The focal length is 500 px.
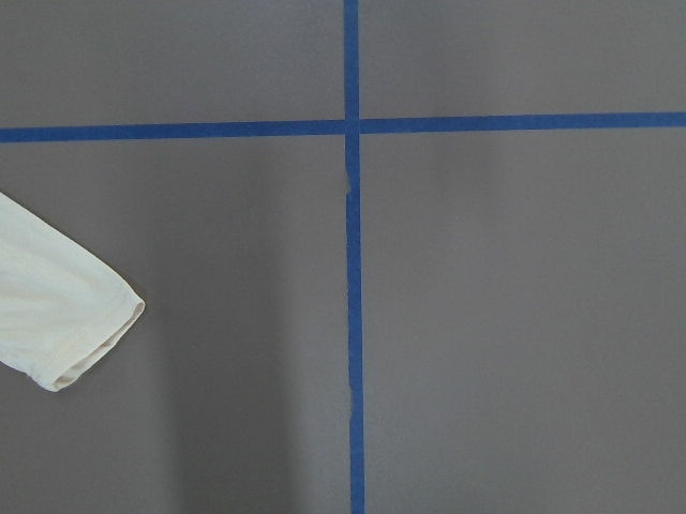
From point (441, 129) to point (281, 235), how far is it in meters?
0.131

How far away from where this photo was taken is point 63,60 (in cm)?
33.9

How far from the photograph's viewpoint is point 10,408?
35.4 centimetres

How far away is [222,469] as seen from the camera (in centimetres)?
35.3

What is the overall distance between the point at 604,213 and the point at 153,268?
313 mm

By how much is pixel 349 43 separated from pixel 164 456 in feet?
1.039

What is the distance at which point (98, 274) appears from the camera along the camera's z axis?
34.5 cm

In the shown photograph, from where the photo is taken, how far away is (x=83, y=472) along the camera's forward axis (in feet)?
1.163

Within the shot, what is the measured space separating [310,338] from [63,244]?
18.4cm

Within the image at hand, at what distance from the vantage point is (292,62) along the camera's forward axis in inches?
13.25

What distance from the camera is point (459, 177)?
1.114 ft

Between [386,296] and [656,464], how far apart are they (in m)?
0.225

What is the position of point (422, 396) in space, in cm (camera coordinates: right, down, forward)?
(5.5, 9.9, 34.8)

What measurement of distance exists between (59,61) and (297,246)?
207 mm

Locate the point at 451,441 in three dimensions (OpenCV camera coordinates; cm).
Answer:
(7.6, 13.1, 34.9)

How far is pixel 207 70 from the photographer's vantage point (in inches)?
13.30

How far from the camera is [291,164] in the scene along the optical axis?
1.118 feet

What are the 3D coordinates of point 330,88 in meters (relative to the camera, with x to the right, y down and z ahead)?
(-0.009, -0.114, 0.337)
